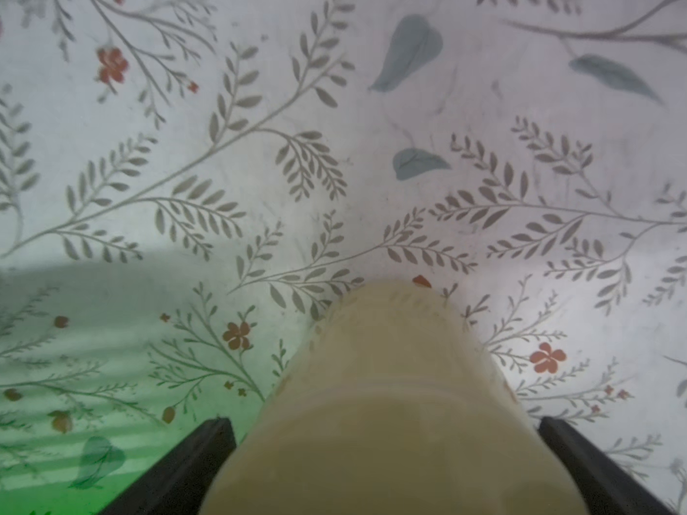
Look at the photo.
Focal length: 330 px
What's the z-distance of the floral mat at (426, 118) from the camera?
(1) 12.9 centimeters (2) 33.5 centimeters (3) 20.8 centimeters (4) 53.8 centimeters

(1)

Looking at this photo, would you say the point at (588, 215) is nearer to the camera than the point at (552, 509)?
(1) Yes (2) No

(2)

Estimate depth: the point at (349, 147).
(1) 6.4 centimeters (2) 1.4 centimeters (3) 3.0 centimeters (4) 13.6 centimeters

(4)

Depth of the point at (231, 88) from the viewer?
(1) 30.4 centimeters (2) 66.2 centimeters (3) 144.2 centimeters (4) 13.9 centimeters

(4)

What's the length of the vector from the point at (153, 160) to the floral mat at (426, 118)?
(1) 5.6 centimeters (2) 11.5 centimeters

(2)

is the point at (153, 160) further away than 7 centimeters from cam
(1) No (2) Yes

(2)

